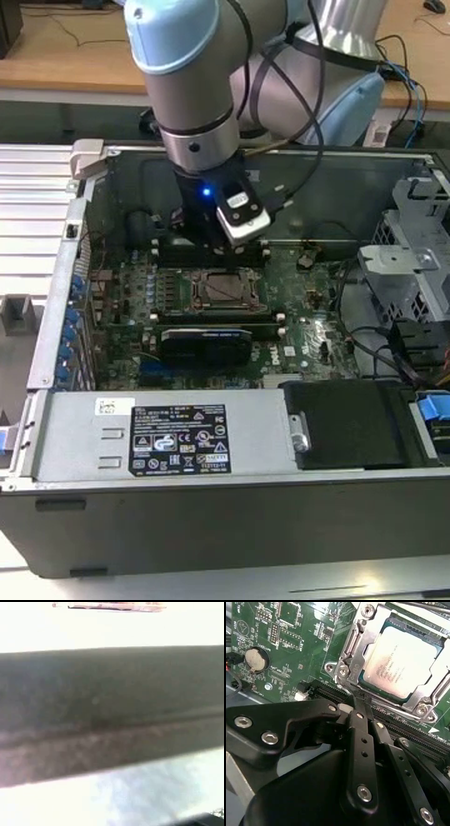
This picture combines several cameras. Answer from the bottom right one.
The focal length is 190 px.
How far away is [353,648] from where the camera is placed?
5.35 inches

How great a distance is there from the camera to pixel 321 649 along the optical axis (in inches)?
5.91

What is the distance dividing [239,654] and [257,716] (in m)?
0.130

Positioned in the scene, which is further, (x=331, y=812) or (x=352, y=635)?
(x=352, y=635)

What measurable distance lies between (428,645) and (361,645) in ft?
0.148

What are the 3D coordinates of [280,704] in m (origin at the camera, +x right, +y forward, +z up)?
(-0.028, 0.091, 0.005)

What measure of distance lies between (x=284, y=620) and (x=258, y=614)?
24 millimetres

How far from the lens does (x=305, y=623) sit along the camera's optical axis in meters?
0.144

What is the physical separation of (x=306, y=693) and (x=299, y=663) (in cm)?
2.7

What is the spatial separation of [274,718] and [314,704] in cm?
2.8

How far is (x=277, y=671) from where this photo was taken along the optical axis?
0.571ft

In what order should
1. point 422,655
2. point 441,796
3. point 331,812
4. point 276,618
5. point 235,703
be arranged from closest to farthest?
point 331,812, point 441,796, point 422,655, point 276,618, point 235,703

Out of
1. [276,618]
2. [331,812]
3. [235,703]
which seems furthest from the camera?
[235,703]

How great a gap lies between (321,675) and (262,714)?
0.091 m

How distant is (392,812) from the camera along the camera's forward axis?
67mm

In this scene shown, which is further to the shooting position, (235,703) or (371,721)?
(235,703)

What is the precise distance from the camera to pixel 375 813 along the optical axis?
64 millimetres

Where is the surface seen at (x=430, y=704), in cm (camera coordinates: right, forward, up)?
(7.2, 14.0, 0.8)

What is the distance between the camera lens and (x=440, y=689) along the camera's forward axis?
0.132 m

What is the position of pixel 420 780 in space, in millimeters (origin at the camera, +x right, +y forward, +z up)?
(45, 98, -36)

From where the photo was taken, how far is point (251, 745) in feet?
0.214

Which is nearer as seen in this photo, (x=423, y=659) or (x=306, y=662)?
(x=423, y=659)

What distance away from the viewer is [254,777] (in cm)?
6.6
